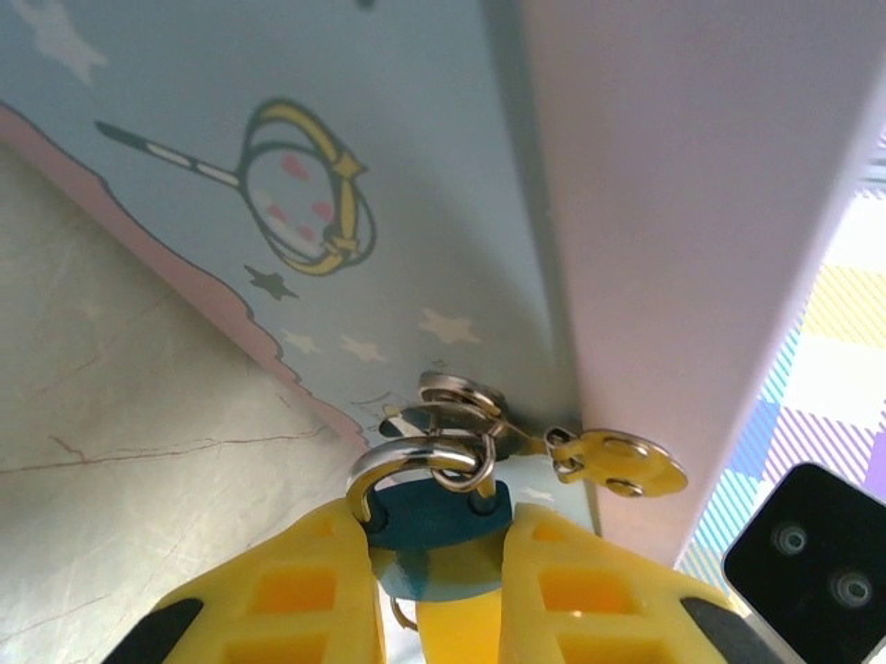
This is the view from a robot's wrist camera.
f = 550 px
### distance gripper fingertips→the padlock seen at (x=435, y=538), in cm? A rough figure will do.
1 centimetre

